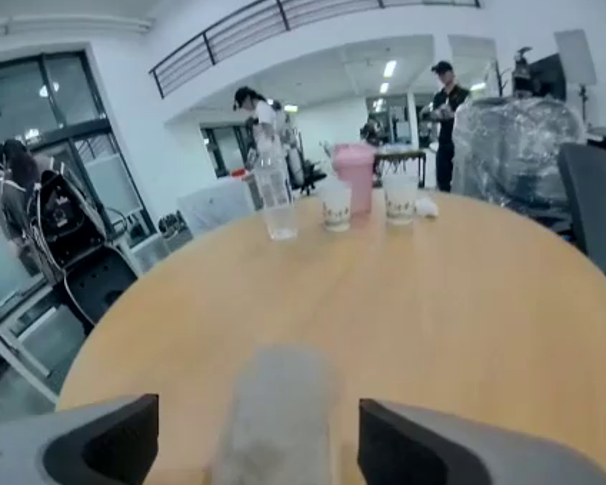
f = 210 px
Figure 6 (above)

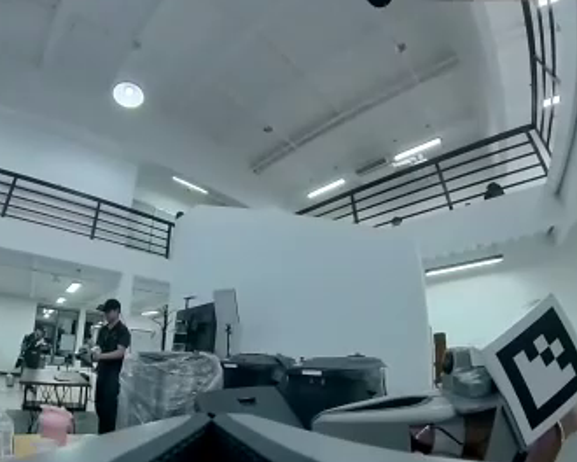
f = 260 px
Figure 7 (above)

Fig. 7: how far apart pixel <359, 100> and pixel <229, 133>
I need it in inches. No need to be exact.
Roughly 117 in
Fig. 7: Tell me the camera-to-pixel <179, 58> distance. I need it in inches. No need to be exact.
Roughly 170 in
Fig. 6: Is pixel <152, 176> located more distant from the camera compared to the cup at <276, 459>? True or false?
True
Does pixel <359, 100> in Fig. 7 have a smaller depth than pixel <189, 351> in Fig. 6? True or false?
False
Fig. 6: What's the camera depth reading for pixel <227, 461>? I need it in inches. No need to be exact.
Roughly 4 in
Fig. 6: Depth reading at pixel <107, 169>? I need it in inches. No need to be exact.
Roughly 118 in
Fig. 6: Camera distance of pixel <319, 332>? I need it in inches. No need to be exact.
Roughly 9 in
